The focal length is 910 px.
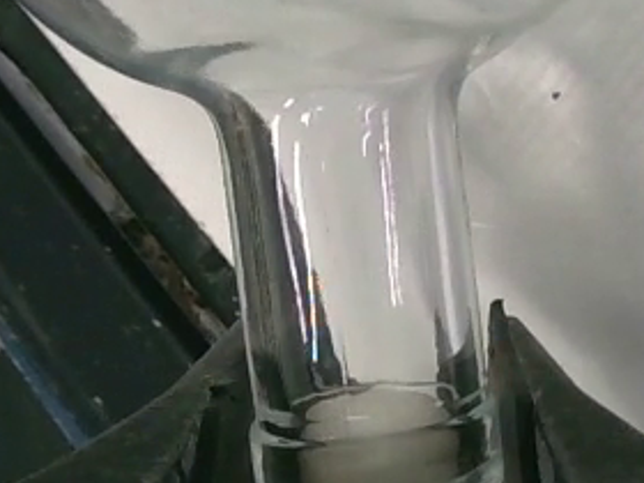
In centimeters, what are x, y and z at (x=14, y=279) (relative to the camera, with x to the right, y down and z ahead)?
(-9.6, 1.2, 29.6)

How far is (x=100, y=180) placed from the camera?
270 millimetres

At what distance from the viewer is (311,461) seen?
11.6cm

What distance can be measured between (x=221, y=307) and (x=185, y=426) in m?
0.15

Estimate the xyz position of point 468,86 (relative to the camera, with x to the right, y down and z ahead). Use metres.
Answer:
(0.030, -0.032, 0.181)

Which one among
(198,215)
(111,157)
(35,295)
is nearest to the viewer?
(198,215)

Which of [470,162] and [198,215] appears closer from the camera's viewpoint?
[470,162]

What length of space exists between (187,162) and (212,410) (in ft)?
0.45

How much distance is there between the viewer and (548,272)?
180mm

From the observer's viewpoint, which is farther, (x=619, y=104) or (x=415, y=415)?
(x=619, y=104)

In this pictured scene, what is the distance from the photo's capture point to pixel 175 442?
0.313 ft

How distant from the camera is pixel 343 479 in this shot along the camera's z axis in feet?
0.37

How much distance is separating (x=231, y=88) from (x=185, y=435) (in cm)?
4.2

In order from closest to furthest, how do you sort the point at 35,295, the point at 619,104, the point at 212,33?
the point at 212,33 → the point at 619,104 → the point at 35,295

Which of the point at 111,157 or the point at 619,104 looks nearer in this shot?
the point at 619,104

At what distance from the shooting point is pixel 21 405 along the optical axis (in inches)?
12.15

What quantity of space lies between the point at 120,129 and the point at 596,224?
0.14 meters

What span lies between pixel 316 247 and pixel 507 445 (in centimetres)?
3.4

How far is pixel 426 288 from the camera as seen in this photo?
4.64 inches

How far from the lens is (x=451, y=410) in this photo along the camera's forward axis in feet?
0.39

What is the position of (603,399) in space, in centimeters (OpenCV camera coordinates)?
(5.7, 3.2, 17.9)

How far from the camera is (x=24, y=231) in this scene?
0.946 feet

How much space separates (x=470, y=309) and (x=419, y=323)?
0.034 ft
